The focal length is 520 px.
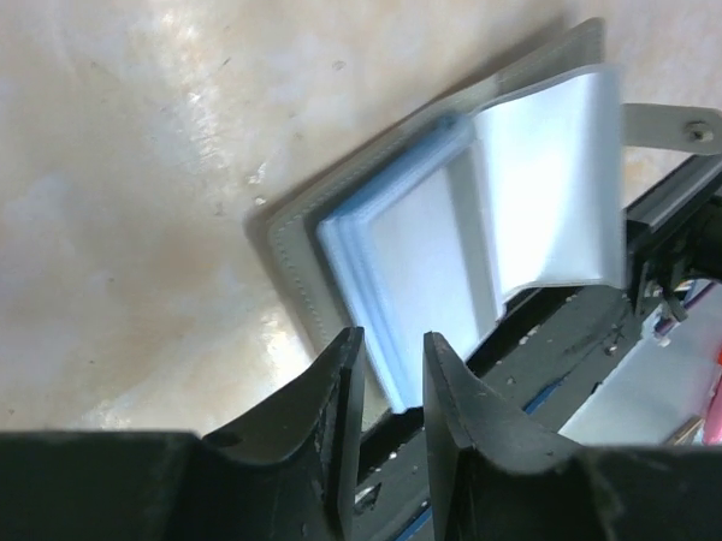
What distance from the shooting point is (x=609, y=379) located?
40.1 cm

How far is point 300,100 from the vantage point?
0.467 ft

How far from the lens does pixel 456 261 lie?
0.603 ft

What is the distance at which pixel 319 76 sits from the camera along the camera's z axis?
14.4 centimetres

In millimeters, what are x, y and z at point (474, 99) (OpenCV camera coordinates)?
(39, -59, 178)

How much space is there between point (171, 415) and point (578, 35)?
198 millimetres

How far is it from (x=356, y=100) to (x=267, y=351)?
82mm

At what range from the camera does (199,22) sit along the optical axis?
119 millimetres

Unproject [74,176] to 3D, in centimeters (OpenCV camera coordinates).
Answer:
(-6.1, -2.0, 11.4)

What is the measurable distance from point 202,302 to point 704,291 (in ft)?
1.758

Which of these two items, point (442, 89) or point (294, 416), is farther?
point (442, 89)

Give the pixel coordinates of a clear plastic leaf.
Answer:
(546, 192)

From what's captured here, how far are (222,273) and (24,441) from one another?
0.372 feet

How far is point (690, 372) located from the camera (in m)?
0.608

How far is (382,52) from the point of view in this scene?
0.505 ft

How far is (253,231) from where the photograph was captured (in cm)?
14.8

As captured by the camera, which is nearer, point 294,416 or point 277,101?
point 294,416

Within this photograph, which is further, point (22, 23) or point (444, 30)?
point (444, 30)
